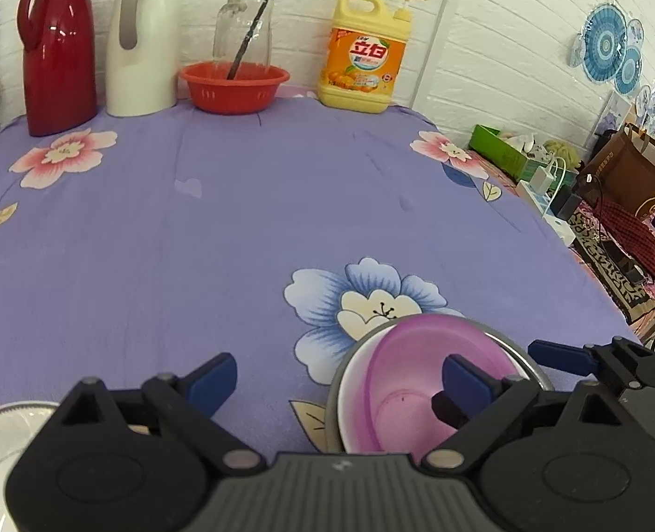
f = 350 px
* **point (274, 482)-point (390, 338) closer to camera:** Point (274, 482).
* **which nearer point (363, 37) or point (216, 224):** Point (216, 224).
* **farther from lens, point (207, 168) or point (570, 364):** Point (207, 168).
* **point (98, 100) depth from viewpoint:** 18.8 inches.
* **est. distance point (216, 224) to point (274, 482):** 10.6 inches.
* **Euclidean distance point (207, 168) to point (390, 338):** 11.6 inches.
